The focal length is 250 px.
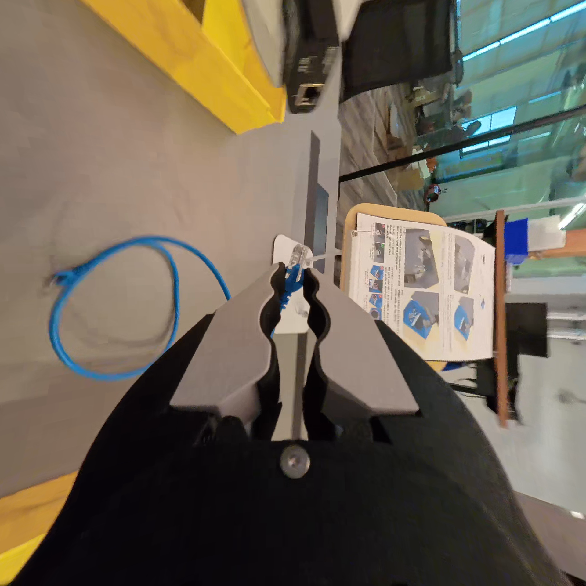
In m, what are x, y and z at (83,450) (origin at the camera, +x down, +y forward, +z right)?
(0.179, 0.279, -0.238)

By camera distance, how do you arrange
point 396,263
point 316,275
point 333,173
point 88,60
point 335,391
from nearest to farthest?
point 335,391 → point 316,275 → point 88,60 → point 396,263 → point 333,173

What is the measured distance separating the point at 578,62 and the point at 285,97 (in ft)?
22.922

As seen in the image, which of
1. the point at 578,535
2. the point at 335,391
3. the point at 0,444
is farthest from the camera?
the point at 578,535

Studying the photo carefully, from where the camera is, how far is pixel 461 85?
16.286 ft

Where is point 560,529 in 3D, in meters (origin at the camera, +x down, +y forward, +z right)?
(4.491, 4.671, 5.083)

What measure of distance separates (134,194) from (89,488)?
363 mm

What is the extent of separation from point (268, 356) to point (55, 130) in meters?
0.361

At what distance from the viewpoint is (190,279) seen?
0.388 meters

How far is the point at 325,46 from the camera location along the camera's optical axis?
0.119 m

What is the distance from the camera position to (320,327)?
0.314 ft

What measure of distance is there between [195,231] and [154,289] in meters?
0.115

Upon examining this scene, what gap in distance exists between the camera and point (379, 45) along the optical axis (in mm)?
1076

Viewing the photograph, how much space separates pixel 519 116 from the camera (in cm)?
462.4

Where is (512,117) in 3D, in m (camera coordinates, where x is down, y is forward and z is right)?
(-3.361, 4.696, 4.200)

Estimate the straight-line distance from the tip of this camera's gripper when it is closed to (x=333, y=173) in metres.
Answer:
0.755

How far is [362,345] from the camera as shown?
0.082 m

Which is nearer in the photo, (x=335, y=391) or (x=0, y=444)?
(x=335, y=391)

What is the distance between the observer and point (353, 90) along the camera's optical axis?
108.4 centimetres

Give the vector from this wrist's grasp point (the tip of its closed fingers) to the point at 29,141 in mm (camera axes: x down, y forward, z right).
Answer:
(-137, 93, -263)

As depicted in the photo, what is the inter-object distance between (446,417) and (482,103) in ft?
23.809

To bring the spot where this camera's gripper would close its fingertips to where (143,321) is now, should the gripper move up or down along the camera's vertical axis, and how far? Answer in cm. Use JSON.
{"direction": "down", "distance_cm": 5.3}

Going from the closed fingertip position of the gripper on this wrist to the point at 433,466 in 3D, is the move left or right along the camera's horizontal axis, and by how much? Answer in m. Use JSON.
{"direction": "right", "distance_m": 0.029}

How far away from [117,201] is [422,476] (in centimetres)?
38.7

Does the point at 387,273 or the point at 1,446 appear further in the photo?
the point at 387,273

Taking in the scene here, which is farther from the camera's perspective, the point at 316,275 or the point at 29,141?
the point at 29,141

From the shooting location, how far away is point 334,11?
0.116 m
